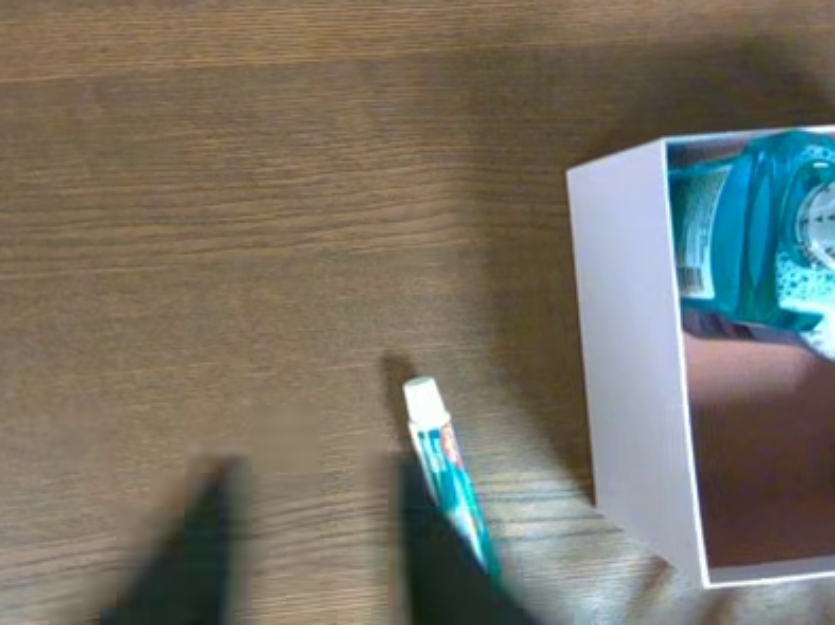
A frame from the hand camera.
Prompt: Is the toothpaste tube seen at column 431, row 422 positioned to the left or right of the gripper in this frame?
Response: I'm going with right.

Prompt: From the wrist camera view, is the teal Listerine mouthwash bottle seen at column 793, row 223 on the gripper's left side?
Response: No

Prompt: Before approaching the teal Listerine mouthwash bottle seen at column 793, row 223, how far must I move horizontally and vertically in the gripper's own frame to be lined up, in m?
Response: You'd move 0.172 m right and 0.030 m down.

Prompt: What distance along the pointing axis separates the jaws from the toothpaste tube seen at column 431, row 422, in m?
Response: About 0.206 m.

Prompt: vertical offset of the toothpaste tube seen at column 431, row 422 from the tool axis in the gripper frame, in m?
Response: Move the gripper 0.164 m down.

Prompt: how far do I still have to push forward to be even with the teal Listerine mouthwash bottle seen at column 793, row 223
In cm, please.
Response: About 15.6 cm, forward only.

